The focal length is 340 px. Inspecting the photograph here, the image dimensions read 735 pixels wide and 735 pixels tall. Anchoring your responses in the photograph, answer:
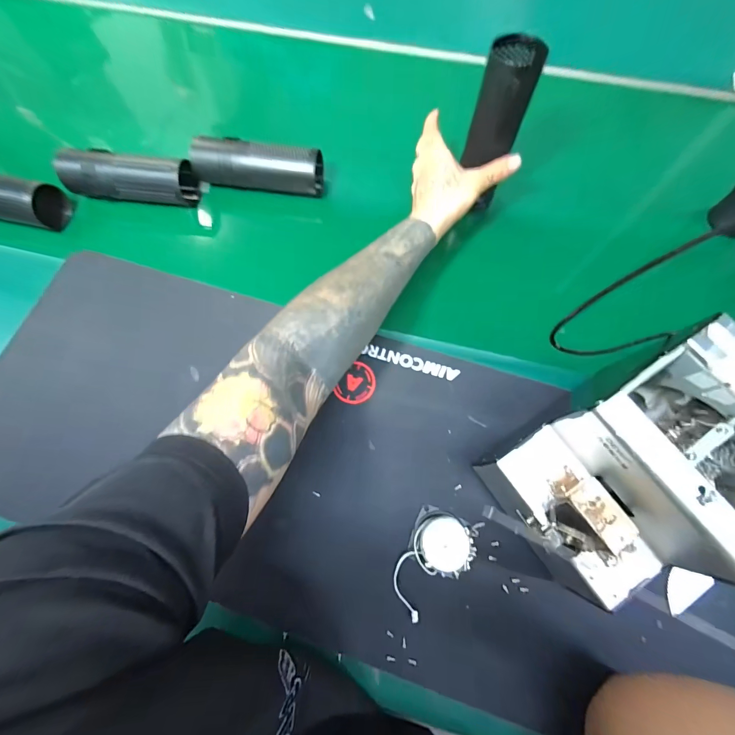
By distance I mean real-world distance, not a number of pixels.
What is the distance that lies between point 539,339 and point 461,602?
74.8 cm

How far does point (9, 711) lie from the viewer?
100mm

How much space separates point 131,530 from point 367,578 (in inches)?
9.23

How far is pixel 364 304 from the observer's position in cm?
30.2

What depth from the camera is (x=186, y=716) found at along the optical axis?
0.142m

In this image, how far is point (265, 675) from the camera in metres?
0.198

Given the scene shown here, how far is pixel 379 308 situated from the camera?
1.063ft

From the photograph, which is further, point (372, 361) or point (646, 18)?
point (646, 18)

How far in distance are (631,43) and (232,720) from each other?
124.7 centimetres

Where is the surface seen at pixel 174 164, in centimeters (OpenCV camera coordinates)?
(-25.1, -26.5, 44.5)

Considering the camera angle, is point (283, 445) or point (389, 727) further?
point (389, 727)

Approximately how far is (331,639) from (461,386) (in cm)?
27.0

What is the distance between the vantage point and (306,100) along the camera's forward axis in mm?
1268

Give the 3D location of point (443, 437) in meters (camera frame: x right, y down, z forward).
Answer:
(0.080, 0.074, 0.361)

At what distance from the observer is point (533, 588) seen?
1.025ft

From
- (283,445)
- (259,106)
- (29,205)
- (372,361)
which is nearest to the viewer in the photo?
(283,445)

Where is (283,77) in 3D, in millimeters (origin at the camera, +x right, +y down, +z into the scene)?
(-301, -1043, 1231)

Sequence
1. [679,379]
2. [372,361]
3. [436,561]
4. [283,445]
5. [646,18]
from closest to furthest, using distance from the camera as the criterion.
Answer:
[283,445] < [679,379] < [436,561] < [372,361] < [646,18]

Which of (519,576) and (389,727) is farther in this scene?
(519,576)

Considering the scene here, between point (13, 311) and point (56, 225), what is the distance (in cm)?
13.7

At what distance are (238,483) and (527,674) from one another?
299 millimetres

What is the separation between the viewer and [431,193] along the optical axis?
386 millimetres

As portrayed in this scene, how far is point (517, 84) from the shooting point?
1.178 feet
